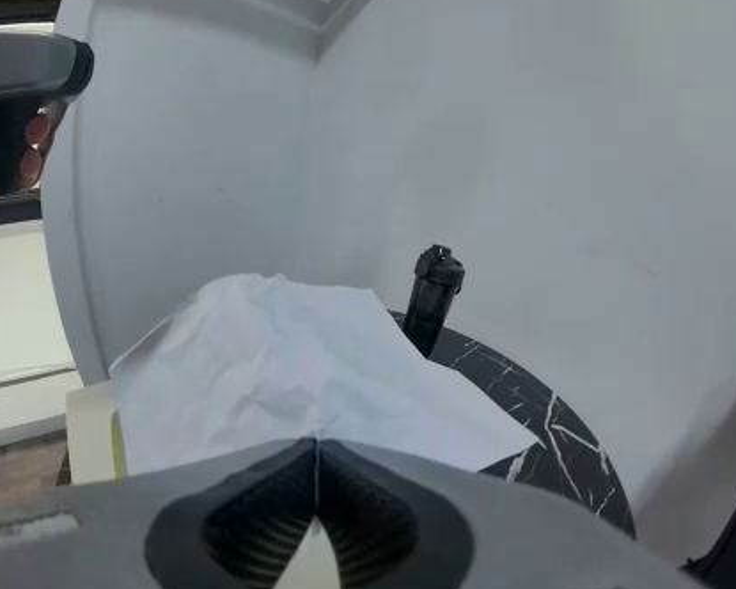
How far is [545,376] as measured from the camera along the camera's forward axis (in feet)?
2.045

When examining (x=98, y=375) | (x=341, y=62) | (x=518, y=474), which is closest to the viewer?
(x=518, y=474)

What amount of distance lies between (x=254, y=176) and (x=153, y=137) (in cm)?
41.0

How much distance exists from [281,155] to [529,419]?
1175mm

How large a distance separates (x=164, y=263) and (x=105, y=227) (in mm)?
248

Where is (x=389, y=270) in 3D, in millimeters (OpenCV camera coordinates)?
(71, -79, 900)

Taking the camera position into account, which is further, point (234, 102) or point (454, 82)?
point (234, 102)

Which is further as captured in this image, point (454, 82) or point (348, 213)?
point (348, 213)

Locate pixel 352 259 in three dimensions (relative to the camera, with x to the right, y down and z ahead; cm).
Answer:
(-5.7, -12.9, 99.9)

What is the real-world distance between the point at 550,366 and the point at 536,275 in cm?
22.3

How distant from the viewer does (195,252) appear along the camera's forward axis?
887 mm

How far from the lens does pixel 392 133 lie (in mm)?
827

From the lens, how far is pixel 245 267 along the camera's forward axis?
104.9 cm

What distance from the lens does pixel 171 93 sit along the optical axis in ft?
2.141

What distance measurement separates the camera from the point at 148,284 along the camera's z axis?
78.2cm

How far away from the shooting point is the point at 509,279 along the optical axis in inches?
26.42

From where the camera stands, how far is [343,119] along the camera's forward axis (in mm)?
944

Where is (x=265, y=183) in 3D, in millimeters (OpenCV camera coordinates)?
(-407, -465, 1008)

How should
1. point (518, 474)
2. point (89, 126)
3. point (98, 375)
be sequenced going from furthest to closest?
point (98, 375)
point (89, 126)
point (518, 474)

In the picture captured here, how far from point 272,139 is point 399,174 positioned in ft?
1.840

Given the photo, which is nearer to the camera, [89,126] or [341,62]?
[89,126]

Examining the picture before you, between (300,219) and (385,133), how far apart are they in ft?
1.723

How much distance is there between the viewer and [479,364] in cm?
56.7
